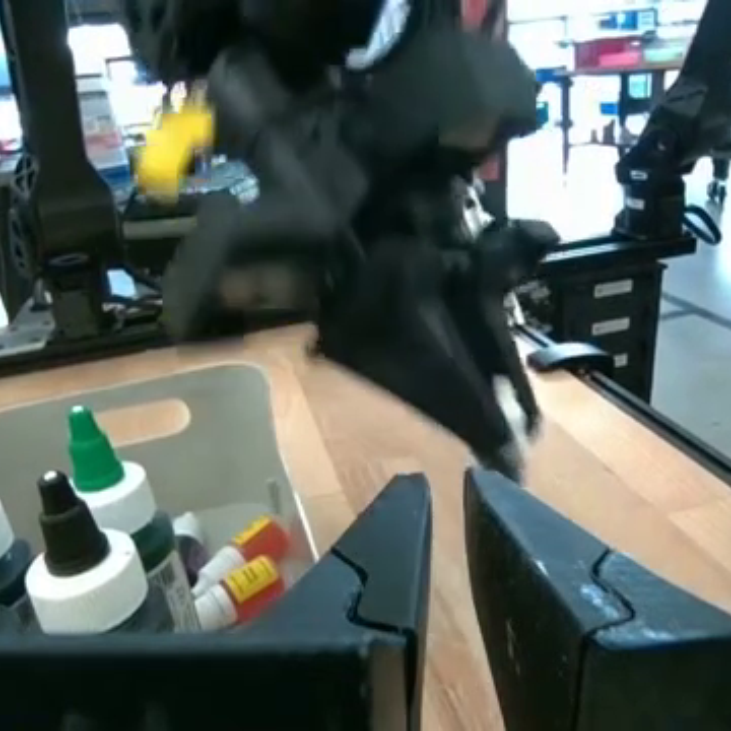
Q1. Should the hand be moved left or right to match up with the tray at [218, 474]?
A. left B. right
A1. A. left

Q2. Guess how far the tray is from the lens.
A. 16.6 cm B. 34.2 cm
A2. B. 34.2 cm

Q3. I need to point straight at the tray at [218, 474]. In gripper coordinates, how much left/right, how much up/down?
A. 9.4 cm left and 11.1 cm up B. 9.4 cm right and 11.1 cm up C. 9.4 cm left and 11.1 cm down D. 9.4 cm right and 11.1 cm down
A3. C. 9.4 cm left and 11.1 cm down

